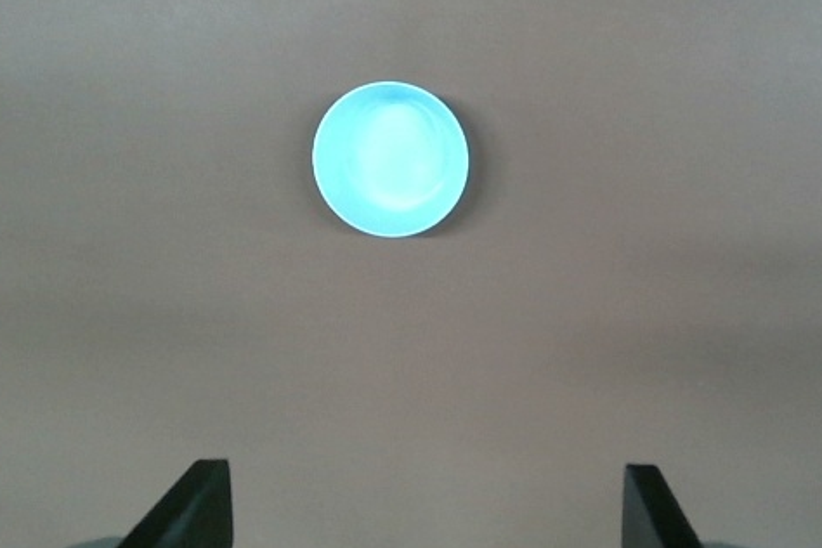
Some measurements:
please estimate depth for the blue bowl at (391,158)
55.3 cm
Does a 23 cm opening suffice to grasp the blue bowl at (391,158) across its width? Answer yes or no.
Yes
